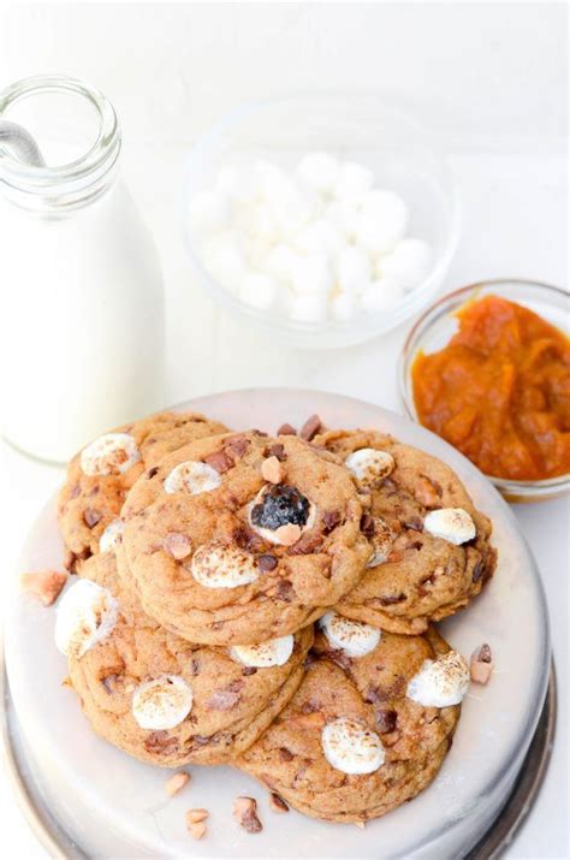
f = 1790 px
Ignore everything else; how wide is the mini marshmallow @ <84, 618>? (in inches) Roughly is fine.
1 inch
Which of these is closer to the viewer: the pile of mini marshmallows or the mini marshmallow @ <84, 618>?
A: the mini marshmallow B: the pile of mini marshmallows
A
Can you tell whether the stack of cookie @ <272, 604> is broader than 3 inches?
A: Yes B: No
A
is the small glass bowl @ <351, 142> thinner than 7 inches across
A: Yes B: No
A
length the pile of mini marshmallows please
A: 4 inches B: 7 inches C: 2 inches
A
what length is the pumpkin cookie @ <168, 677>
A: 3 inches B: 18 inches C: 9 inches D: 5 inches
A
